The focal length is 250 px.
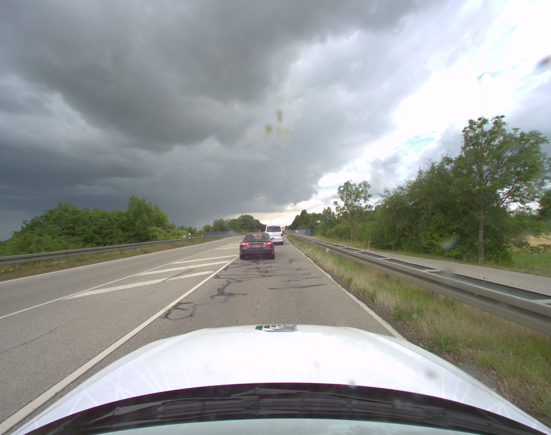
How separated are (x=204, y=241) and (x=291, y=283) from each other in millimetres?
27690

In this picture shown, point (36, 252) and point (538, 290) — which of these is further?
point (36, 252)

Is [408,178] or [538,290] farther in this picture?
[408,178]

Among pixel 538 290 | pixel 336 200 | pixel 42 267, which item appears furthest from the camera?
pixel 336 200

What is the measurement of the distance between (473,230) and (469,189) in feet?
6.53

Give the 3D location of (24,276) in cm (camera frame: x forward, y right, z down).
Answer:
(899, -905, 210)

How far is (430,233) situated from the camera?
13.6 metres

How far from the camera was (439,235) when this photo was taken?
15.5 m

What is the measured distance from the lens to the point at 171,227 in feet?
113

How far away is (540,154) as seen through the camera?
33.4ft

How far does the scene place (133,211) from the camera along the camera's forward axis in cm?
2419

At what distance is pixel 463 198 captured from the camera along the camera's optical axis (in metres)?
11.3

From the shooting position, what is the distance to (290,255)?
14.6 m

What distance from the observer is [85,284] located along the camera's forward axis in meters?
7.57

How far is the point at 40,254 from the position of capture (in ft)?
33.8

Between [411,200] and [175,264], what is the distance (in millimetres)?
13052

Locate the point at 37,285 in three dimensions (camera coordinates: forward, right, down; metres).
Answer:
(7.45, -7.12, 2.02)

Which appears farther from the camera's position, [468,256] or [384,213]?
[384,213]

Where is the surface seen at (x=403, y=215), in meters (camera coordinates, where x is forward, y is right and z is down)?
(15.28, 7.57, -0.11)

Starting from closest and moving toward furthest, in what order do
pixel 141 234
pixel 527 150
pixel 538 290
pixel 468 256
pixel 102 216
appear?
pixel 538 290 < pixel 527 150 < pixel 468 256 < pixel 102 216 < pixel 141 234

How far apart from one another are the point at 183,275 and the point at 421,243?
41.9 ft

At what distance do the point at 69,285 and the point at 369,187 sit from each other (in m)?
23.7

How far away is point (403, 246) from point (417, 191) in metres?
3.41
